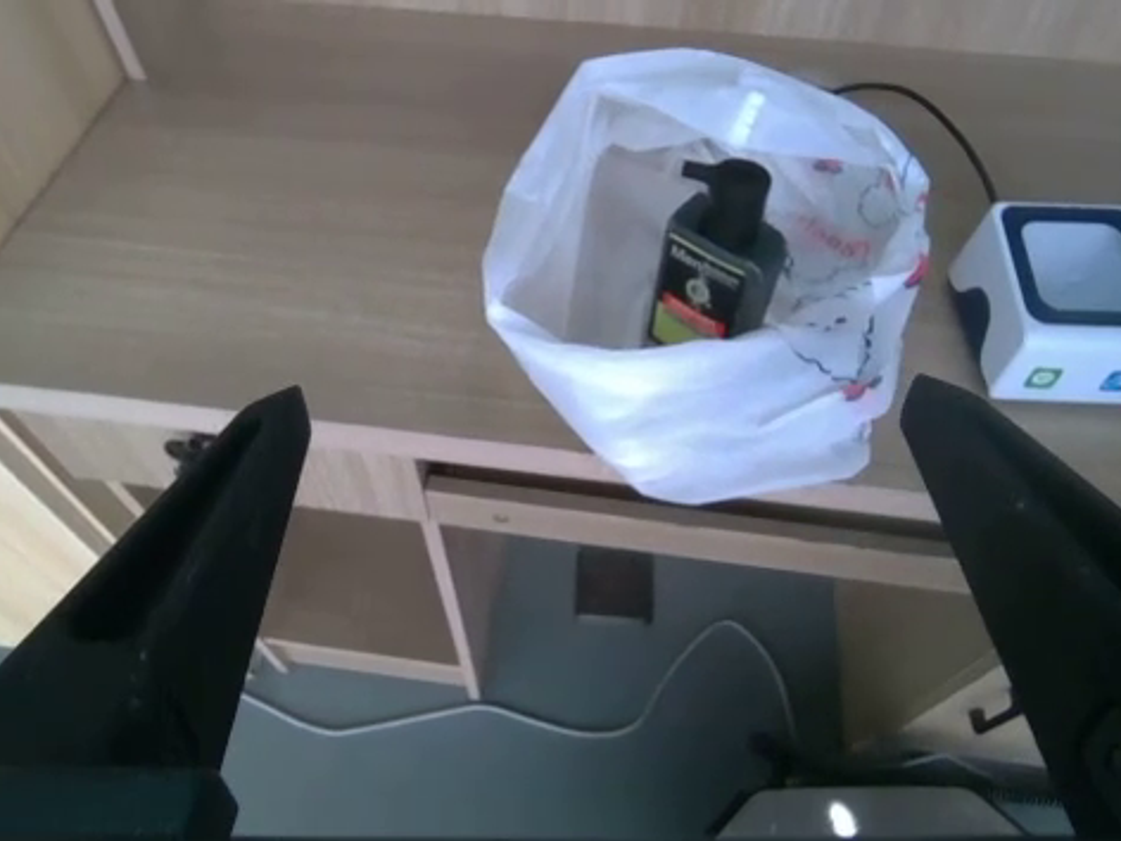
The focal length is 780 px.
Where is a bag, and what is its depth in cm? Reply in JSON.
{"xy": [723, 419], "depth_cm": 40.1}
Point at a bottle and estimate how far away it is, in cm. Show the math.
Location: (723, 269)
Edges: (663, 245), (787, 266)
Size in pixels = sqrt((787 - 663)^2 + (266 - 245)^2) = 126 px
True size: about 6.9 cm
Depth = focal length * true size / size in pixels = 780 * 6.9 / 126 = 42.7 cm
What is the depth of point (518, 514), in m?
0.573
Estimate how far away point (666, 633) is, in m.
1.130
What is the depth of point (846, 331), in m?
0.436
